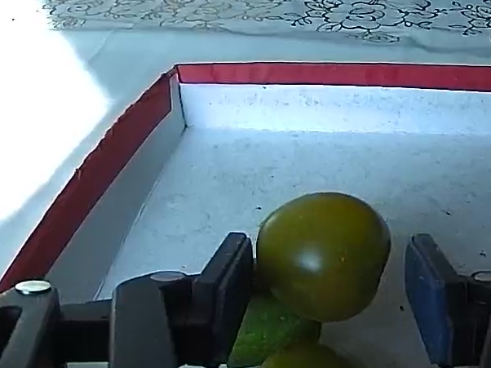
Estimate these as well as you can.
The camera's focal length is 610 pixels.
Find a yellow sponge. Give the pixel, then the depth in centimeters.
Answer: There isn't a yellow sponge in this view.
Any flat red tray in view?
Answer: Yes.
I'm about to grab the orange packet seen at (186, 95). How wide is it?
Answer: I don't see the orange packet anywhere in the frame.
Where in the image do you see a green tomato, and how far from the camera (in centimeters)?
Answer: (322, 255), 13.7 cm
